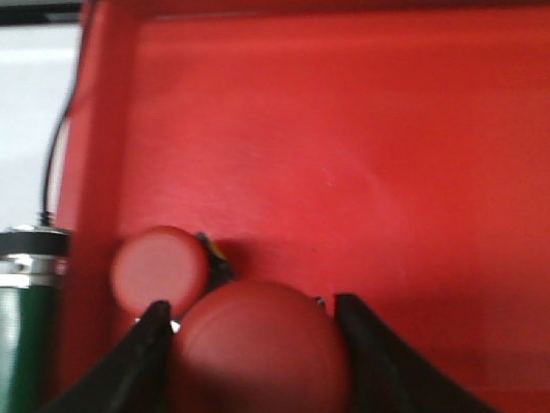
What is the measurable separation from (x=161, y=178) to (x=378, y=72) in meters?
0.138

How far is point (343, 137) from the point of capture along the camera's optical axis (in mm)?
289

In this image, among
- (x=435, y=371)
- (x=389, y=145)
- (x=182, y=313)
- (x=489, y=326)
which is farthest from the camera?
(x=389, y=145)

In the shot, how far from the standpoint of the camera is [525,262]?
26.9 centimetres

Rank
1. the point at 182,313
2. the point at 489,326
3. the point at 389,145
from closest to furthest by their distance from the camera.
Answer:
the point at 182,313 → the point at 489,326 → the point at 389,145

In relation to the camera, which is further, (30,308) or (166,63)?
(166,63)

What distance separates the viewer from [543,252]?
26.9 centimetres

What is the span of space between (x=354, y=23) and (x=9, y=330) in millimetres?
241

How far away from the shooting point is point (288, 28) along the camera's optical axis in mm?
304

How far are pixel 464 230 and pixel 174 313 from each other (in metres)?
0.160

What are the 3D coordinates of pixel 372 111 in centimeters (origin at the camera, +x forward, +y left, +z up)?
(29.0, -5.5, 5.4)

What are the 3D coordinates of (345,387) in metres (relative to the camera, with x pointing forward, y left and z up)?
(0.094, -0.013, -0.033)

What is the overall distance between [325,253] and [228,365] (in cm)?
18.8

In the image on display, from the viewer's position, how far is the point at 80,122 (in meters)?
0.270

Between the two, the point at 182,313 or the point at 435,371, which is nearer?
the point at 435,371

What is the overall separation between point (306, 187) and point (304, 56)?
0.260 feet

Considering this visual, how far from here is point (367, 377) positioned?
0.296ft

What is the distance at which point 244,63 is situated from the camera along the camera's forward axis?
0.990 feet

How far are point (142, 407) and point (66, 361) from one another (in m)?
0.168

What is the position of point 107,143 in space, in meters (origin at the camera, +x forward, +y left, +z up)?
(0.280, 0.094, 0.035)

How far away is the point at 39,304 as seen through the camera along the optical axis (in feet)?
0.706

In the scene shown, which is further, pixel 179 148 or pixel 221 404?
pixel 179 148

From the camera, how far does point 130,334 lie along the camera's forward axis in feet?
0.313
